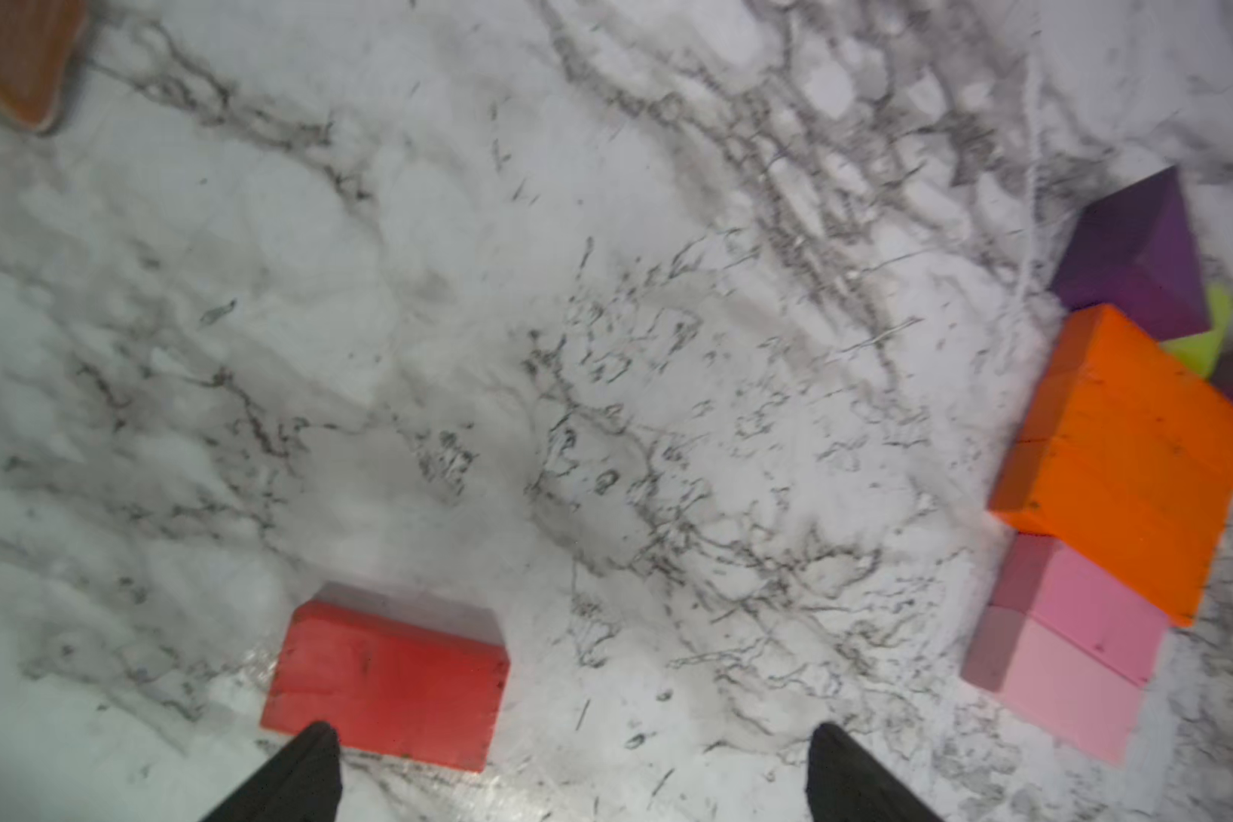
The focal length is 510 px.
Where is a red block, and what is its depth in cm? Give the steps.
Location: (399, 683)
Edges: (278, 661), (496, 715)
Size in pixels = sqrt((496 - 278)^2 + (715 - 661)^2) = 225 px
Actual size ≈ 5.9 cm
Depth = focal length * actual size / size in pixels = 510 * 5.9 / 225 = 13.4 cm
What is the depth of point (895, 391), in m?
0.190
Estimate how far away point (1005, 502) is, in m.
0.190
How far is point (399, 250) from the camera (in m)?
0.157
